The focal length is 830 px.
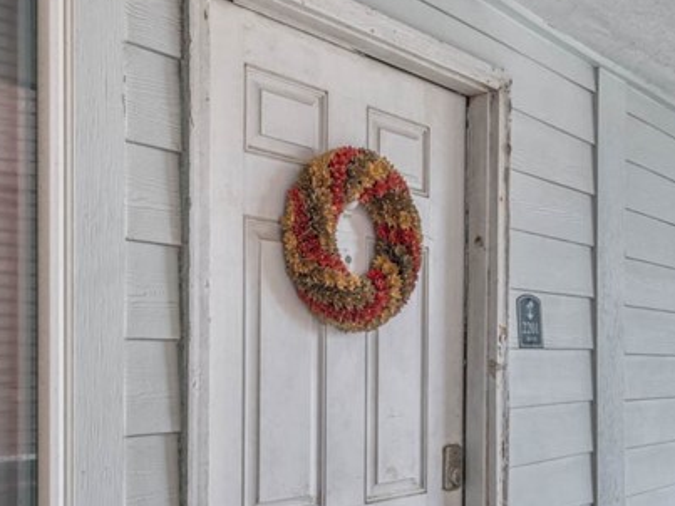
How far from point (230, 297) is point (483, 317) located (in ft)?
2.31

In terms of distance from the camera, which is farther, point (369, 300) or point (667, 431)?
point (667, 431)

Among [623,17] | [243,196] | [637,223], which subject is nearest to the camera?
[243,196]

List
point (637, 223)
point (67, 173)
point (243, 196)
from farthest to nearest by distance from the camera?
1. point (637, 223)
2. point (243, 196)
3. point (67, 173)

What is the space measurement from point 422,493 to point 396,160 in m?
0.81

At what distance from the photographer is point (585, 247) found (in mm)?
2401

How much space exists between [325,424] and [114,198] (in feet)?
2.24

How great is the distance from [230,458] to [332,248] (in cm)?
47

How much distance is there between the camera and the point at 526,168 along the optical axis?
2231 mm

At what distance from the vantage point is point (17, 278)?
132 cm

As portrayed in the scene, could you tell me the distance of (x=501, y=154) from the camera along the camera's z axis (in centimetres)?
214

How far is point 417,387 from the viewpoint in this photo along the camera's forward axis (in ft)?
6.54

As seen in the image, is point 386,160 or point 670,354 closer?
point 386,160

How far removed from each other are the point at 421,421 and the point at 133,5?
1.09m

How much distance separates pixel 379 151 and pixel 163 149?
2.01 feet

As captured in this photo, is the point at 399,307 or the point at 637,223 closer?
the point at 399,307

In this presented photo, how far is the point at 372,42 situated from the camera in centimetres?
189

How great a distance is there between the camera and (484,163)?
214cm

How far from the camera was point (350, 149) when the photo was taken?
184cm

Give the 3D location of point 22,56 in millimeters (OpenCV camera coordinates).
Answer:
(-452, -280, 1365)

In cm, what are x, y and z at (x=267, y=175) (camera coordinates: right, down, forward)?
(-13, -15, 176)

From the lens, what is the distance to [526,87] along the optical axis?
2.27 m

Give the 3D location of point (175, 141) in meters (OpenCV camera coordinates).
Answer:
(-0.26, -0.18, 1.51)
